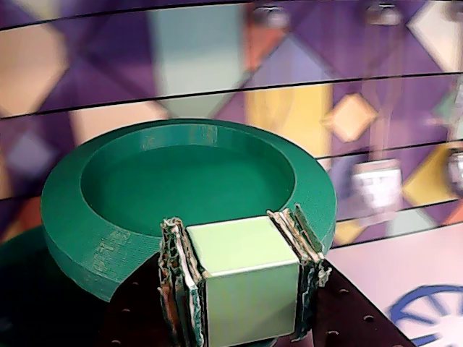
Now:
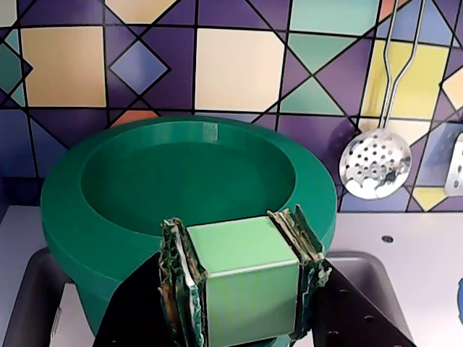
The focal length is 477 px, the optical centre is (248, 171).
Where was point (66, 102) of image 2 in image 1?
out of view
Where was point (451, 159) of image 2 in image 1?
[350, 191]
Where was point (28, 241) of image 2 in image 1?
out of view
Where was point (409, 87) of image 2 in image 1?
[293, 130]
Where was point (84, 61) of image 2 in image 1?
out of view
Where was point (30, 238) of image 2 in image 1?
out of view
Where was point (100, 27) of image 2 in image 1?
out of view
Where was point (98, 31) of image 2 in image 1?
out of view
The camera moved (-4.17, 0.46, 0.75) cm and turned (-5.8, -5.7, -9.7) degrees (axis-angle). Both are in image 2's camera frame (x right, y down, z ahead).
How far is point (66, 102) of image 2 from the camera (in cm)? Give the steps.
Match in image 1: out of view, so can't triangulate
Estimated depth ≈ 33.3 cm
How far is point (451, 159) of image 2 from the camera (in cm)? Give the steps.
Match in image 1: (350, 191)
Lens distortion: too large to triangulate
Estimated depth ≈ 37.2 cm
